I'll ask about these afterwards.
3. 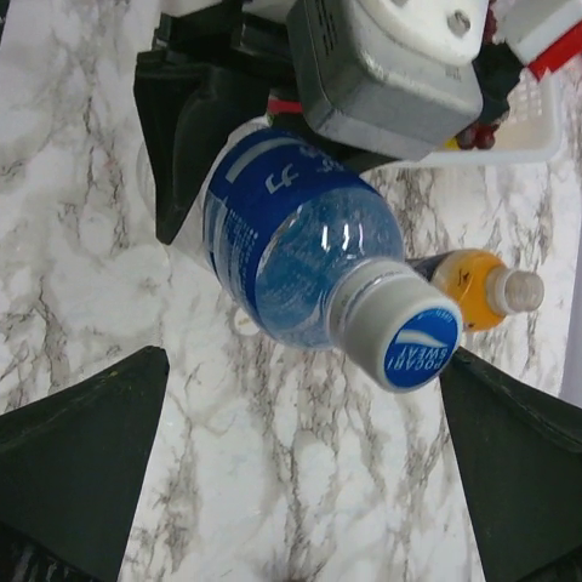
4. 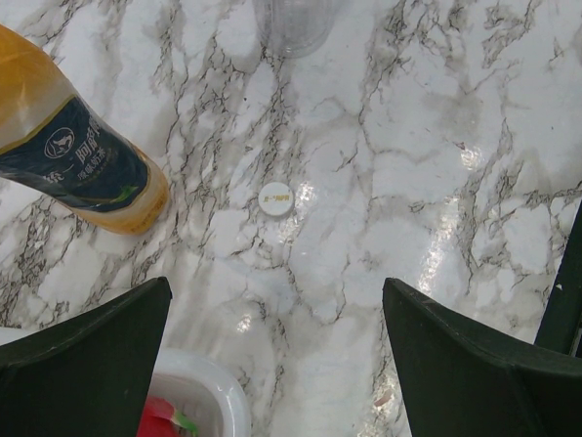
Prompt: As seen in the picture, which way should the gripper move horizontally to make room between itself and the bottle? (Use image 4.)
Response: Right

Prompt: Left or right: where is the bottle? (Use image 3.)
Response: Right

